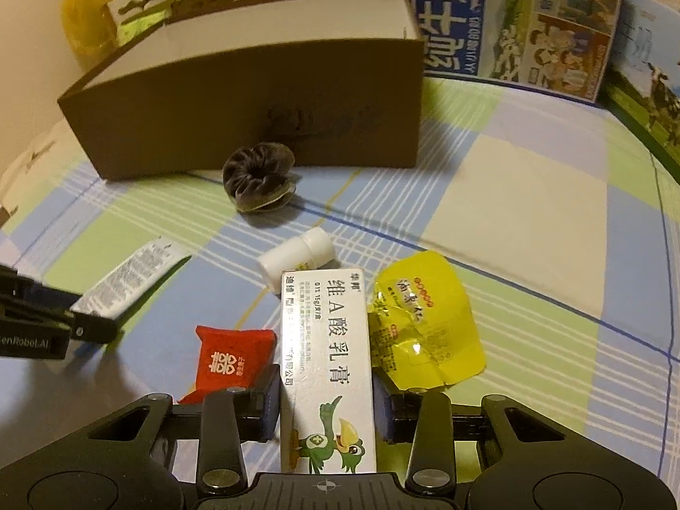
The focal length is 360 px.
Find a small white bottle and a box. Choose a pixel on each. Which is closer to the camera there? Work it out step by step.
Small white bottle: pixel (306, 252), depth ≈ 22.5 cm
Box: pixel (327, 423), depth ≈ 12.2 cm
Comparison: 12.2 < 22.5
Answer: box
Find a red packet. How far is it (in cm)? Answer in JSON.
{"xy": [231, 358], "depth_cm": 18.6}
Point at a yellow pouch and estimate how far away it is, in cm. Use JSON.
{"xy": [423, 334], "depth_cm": 18.8}
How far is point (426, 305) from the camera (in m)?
0.19
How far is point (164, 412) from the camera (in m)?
0.08
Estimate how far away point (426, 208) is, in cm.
26.6
